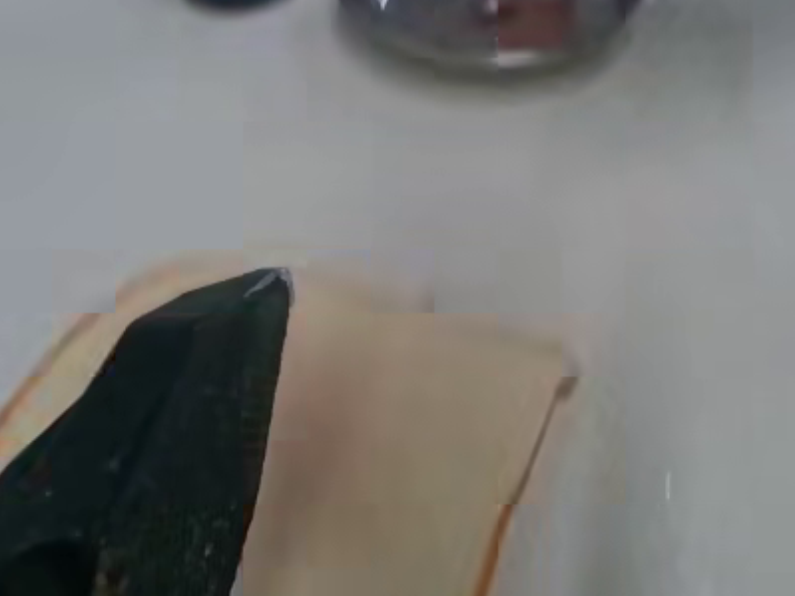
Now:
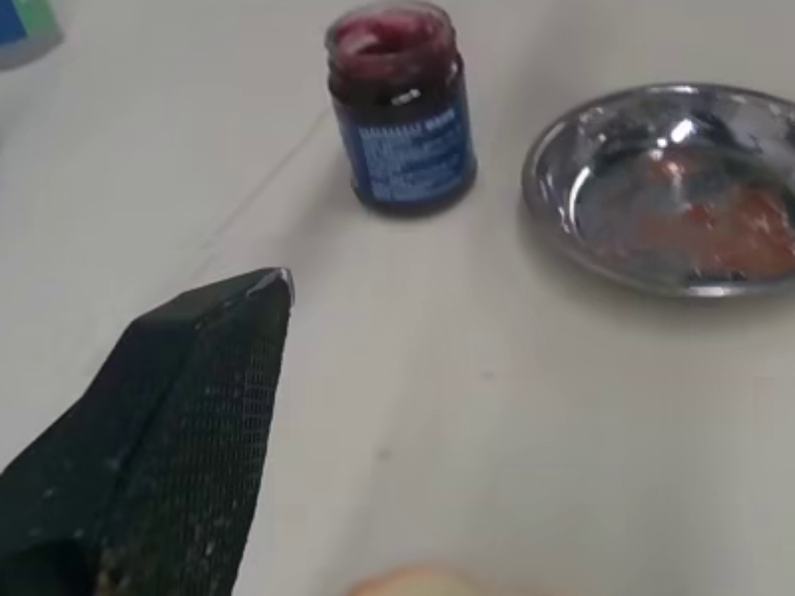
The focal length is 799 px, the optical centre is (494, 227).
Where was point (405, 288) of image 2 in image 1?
[221, 63]
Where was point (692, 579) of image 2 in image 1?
[443, 267]
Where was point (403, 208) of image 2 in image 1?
[223, 0]
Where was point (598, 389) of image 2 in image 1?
[386, 140]
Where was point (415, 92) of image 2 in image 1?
out of view
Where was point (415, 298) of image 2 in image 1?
[230, 71]
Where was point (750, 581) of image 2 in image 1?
[490, 268]
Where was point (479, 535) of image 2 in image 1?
[267, 240]
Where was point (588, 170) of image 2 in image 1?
out of view
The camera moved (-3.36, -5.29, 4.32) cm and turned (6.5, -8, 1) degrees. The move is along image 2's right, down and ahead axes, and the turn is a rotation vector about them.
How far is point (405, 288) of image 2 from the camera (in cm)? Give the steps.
Same point in image 1: (221, 63)
Lens distortion: small
Without the rotation = (221, 63) rotated by (-6.5, 8, -1) degrees = (342, 164)
Shift in y = 164 − 288 = -124 px
Pixels from centre = 164 − 227 = -63 px
Depth = (focal length × move down − pixels from centre × move ahead) / shift = (799 × (-5.29) − (-63) × 4.32) / (-124) = (-4226.71 − (-272.16)) / (-124) = -3954.55 / (-124) = 31.9 cm
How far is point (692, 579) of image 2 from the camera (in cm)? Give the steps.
Same point in image 1: (443, 267)
Lens distortion: small
Without the rotation = (443, 267) rotated by (-6.5, 8, -1) degrees = (556, 359)
Shift in y = 359 − 579 = -220 px
Pixels from centre = 359 − 227 = 132 px
Depth = (focal length × move down − pixels from centre × move ahead) / shift = (799 × (-5.29) − 132 × 4.32) / (-220) = (-4226.71 − 570.24) / (-220) = -4796.95 / (-220) = 21.8 cm
